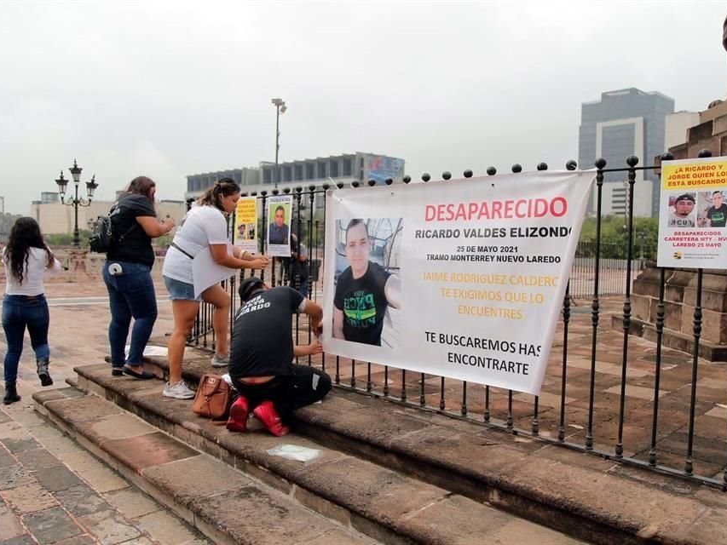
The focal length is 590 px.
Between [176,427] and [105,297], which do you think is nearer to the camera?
[176,427]

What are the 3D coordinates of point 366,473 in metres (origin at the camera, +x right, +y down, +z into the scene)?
(0.02, 1.10, 3.22)

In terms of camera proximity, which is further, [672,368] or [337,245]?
[672,368]

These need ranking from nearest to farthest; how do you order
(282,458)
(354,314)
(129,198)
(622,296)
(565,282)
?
(565,282) → (282,458) → (354,314) → (129,198) → (622,296)

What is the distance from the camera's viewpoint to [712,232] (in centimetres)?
251

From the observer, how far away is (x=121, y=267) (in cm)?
502

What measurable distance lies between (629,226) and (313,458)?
2.16 meters

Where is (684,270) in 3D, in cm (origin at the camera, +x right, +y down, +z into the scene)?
(371, -2, 668)

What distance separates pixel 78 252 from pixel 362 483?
912 inches

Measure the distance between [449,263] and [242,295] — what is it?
166 cm

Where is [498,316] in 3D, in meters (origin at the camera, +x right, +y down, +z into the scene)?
(0.73, 0.24, 3.18)

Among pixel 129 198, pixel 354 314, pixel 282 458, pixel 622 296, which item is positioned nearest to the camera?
pixel 282 458

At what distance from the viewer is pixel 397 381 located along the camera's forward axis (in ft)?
16.3

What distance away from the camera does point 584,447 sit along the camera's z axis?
3.06m

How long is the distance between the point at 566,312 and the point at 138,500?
9.04 ft

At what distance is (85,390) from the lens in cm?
577

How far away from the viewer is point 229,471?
370 cm

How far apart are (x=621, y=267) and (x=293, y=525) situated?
29743 millimetres

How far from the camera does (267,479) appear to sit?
3.46m

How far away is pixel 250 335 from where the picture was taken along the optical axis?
3.86 m

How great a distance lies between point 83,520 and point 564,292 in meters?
2.89

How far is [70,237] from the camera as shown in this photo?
252 feet

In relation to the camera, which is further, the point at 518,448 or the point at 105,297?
the point at 105,297
